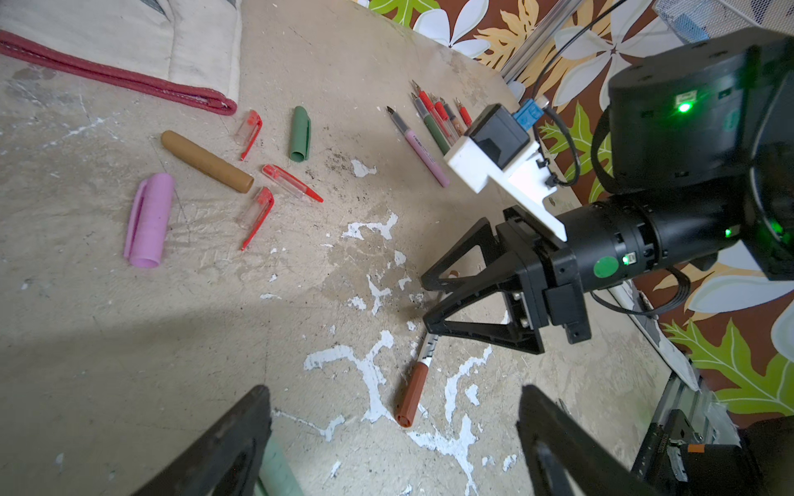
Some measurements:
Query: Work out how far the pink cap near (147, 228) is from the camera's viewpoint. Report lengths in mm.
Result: Roughly 159 millimeters.
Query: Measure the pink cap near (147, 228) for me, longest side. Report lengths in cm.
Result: Roughly 5.6 centimeters.
